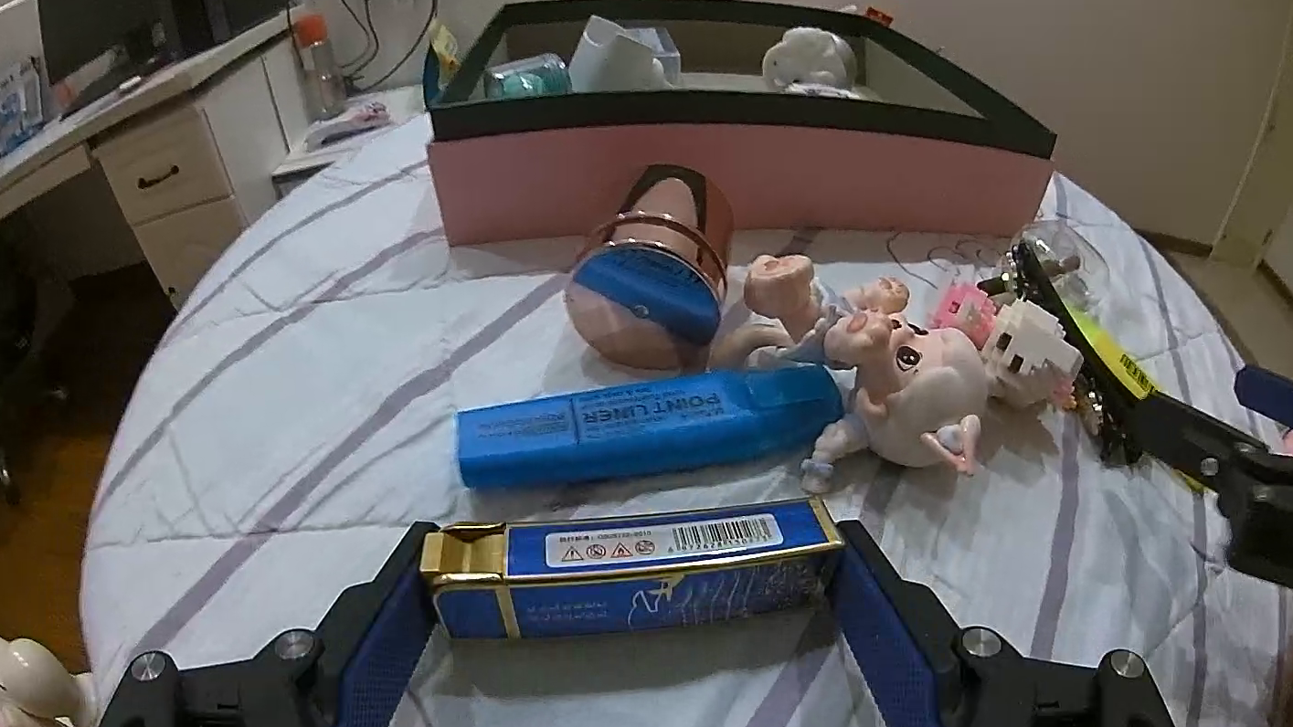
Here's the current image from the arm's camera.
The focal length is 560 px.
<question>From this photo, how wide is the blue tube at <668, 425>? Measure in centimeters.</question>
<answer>2.4</answer>
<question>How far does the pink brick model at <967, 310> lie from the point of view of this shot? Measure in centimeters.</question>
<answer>14.5</answer>
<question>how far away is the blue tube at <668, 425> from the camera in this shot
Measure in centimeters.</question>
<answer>13.6</answer>
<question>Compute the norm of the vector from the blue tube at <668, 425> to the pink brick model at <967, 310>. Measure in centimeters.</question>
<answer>9.7</answer>
